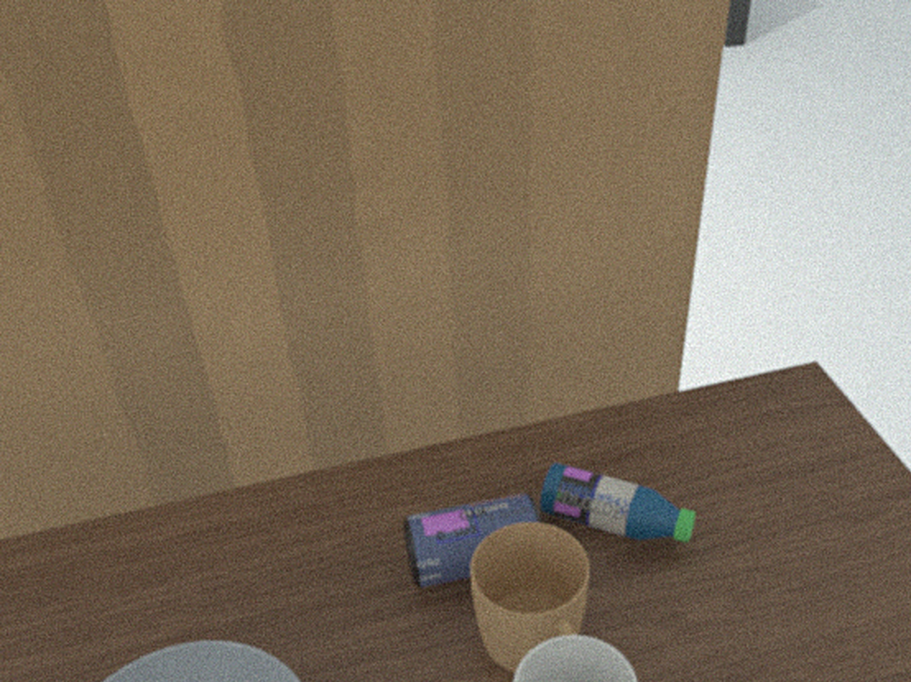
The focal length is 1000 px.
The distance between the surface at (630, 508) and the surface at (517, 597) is 13.6 centimeters.
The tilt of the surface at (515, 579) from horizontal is 83 deg.
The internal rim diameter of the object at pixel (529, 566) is 9.5 centimeters.
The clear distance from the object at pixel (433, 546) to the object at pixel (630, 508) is 1.3 centimeters.
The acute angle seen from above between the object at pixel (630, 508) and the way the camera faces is 63 deg.
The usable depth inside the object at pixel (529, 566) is 8.5 centimeters.
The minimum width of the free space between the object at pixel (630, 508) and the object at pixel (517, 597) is 8.0 centimeters.
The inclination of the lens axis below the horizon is 38 deg.
